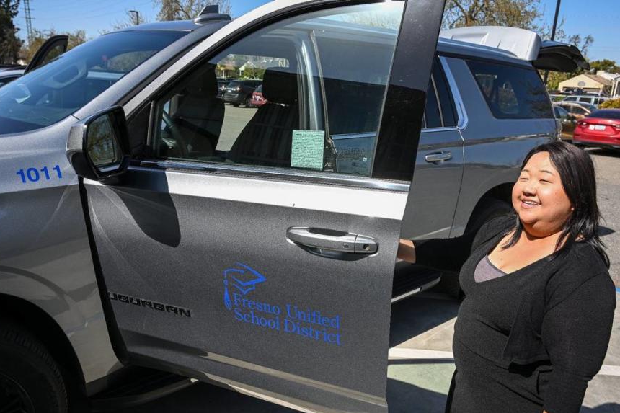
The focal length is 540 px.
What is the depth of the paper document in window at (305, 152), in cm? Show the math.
Edge pixels: (308, 130), (308, 169)
True size ~ 14.3 cm
Apparent size = 169 - 130 = 39 px
Distance = focal length * true size / apparent size = 540 * 14.3 / 39 = 198.0 cm
